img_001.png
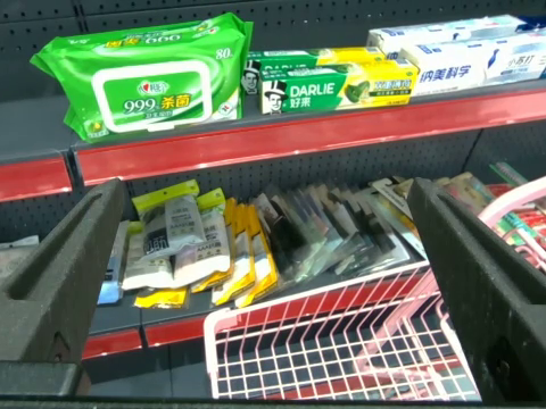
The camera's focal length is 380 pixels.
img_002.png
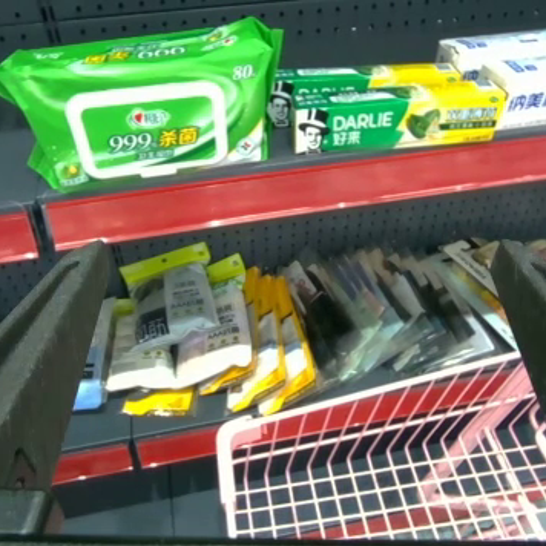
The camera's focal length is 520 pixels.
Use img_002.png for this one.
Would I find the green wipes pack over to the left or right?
Left
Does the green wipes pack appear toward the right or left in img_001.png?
Left
